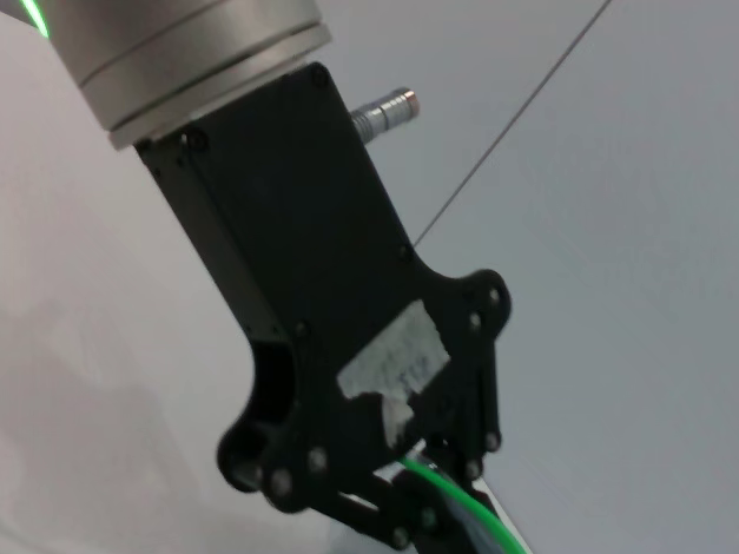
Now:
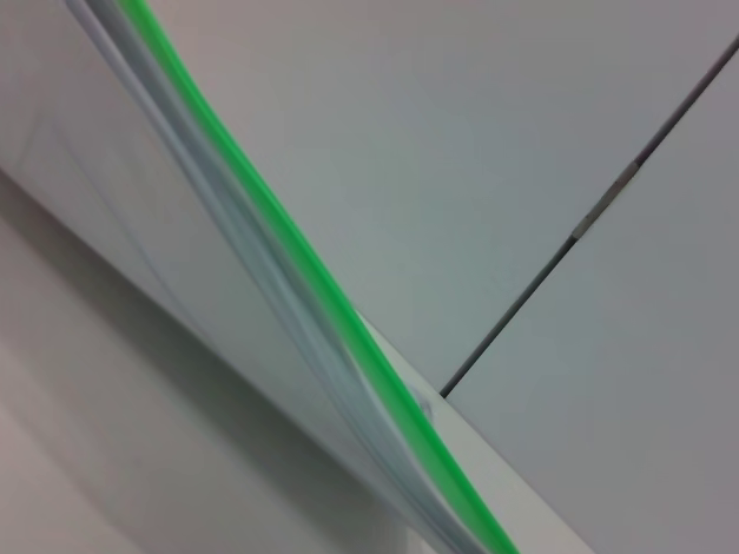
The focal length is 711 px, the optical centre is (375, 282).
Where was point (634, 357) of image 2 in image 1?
out of view
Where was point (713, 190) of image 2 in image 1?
out of view
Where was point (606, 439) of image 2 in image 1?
out of view
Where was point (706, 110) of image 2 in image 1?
out of view
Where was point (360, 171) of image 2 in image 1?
[644, 521]
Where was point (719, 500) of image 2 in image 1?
out of view
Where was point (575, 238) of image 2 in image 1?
out of view
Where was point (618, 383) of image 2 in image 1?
out of view
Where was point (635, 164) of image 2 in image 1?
out of view
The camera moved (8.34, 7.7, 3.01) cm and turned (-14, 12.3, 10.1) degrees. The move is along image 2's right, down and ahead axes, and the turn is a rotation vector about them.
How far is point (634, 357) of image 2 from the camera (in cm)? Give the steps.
Same point in image 1: out of view, so can't triangulate
Depth ≈ 36.3 cm
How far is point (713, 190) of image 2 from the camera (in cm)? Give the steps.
Same point in image 1: out of view, so can't triangulate
Depth ≈ 33.1 cm
